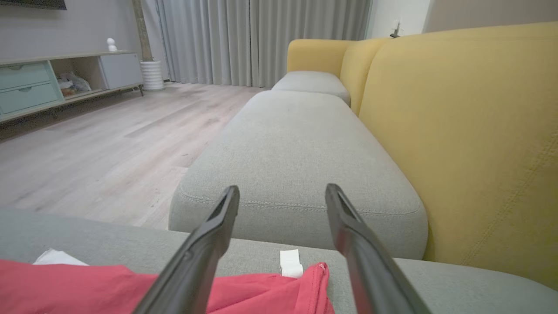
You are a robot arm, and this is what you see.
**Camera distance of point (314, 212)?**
That's 41.5cm.

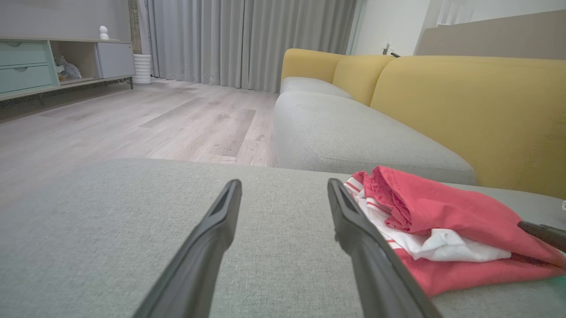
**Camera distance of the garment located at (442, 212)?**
That's 21.6cm.

